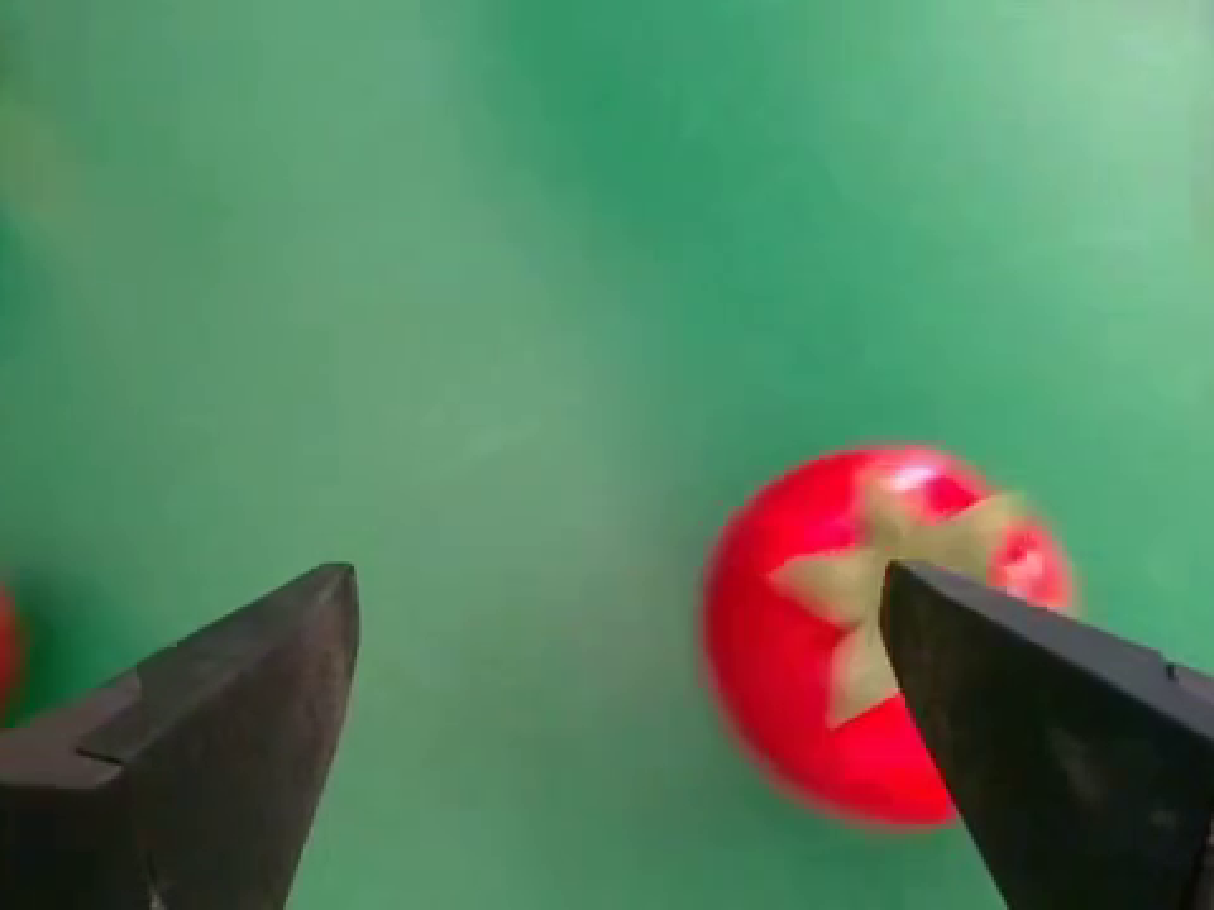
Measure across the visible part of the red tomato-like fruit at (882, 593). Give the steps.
True span ≈ 7.0 cm
Edges: (780, 779), (956, 460)
Apparent span = √((956 - 780)² + (779 - 460)²) = 364 px
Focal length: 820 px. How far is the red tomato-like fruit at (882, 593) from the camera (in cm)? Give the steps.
Depth = focal length · true span / apparent span = 820 · 7.0 / 364 = 15.8 cm
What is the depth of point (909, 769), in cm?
14.3
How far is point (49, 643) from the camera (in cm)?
23.7
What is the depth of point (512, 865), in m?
0.20
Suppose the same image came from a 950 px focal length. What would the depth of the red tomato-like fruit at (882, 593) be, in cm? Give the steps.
Depth = focal length · true span / apparent span = 950 · 7.0 / 364 = 18.3 cm
